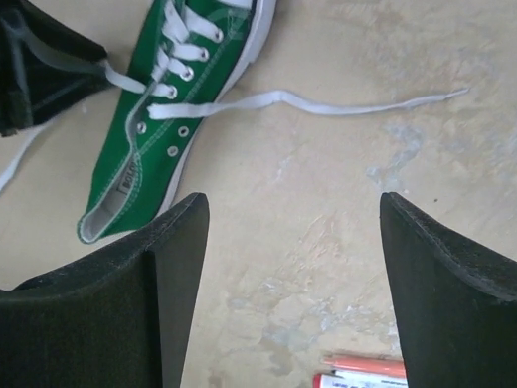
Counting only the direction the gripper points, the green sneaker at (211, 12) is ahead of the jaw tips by 0.189 metres.
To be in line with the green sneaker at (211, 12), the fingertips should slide 0.059 metres left.
